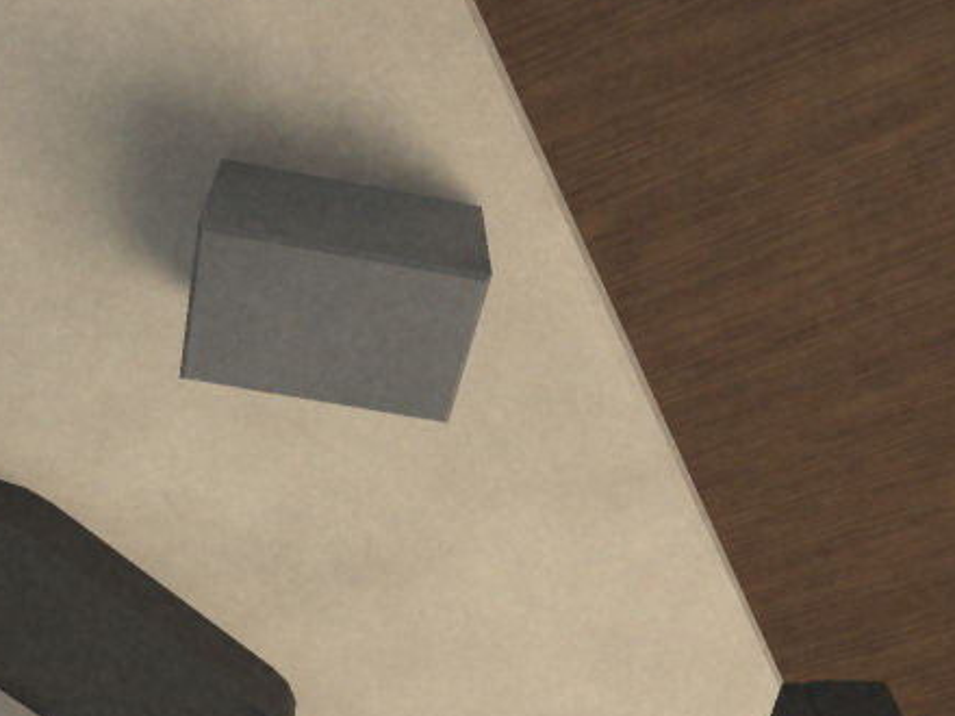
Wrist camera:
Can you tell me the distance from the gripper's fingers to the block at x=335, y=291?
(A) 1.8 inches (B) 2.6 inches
(B)
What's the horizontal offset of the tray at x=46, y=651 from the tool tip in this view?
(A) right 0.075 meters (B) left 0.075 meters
(B)
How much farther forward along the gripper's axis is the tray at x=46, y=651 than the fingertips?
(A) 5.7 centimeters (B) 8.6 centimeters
(B)
